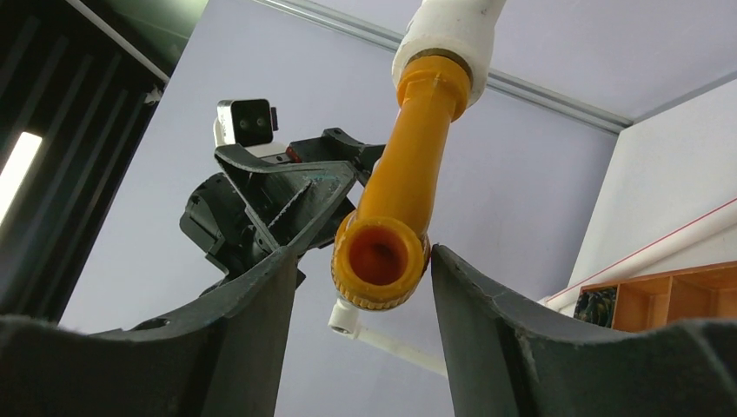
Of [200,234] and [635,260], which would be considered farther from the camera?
[635,260]

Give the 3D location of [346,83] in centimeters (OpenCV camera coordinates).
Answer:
(-4.4, -27.2, 81.0)

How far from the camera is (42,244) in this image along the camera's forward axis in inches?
77.17

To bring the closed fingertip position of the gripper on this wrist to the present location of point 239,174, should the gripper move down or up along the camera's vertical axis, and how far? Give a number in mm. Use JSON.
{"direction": "up", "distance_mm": 43}

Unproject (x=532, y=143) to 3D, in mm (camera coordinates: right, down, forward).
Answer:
(352, -141, 796)

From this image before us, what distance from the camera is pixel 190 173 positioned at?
2.561 ft

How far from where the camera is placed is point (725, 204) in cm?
45.7

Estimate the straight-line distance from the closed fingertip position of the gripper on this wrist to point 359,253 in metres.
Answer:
0.055

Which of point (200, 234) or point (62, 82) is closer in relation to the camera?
point (200, 234)

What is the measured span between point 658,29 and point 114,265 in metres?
1.028

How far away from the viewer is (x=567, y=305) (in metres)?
0.687

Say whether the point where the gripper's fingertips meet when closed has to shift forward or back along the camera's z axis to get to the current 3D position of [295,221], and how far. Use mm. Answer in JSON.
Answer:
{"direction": "forward", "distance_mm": 110}

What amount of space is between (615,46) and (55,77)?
2506 millimetres

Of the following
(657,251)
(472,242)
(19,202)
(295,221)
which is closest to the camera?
(295,221)

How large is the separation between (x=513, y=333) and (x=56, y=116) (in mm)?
2563

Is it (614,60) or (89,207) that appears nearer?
(614,60)

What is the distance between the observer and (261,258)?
0.364m

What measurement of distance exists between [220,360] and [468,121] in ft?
2.613

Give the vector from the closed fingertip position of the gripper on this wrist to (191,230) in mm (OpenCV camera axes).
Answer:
(-178, 5, 235)

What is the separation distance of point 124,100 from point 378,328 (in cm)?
210.2

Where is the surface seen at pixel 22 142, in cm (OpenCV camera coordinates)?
(-175.5, -34.1, 189.6)

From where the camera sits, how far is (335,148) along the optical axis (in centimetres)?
35.7

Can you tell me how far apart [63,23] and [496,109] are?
231.7 cm

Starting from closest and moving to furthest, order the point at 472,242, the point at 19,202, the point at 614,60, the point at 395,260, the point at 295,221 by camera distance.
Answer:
the point at 395,260, the point at 295,221, the point at 614,60, the point at 472,242, the point at 19,202

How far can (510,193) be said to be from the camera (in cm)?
78.6

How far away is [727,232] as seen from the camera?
438mm

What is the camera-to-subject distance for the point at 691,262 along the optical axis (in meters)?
0.465
